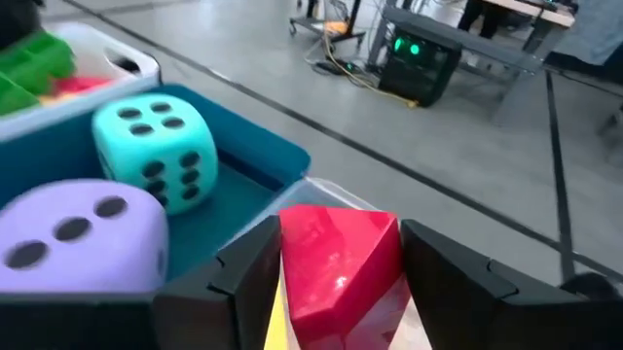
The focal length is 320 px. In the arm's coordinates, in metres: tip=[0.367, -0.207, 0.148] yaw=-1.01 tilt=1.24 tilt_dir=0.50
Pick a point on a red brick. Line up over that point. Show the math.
Red brick: at (340, 262)
Where the gripper would land: (341, 230)
Gap right in the image ≈ -0.005 m
Gap up in the image ≈ -0.021 m
Image right, in the arm's axes = (cos(yaw), sin(yaw)) = (cos(-1.01), sin(-1.01)) = (0.532, -0.847)
Image up, in the arm's axes = (-sin(yaw), cos(yaw)) = (0.847, 0.532)
Move = gap right * image right + gap up * image up = -0.005 * (0.532, -0.847) + (-0.021) * (0.847, 0.532) = (-0.020, -0.007) m
Target = tip + move = (0.367, -0.207) + (-0.020, -0.007) = (0.347, -0.214) m
Distance to move = sqrt((-0.020)^2 + (-0.007)^2) = 0.021 m
Already lined up (within 0.02 m)? 0.021 >= 0.02, so no
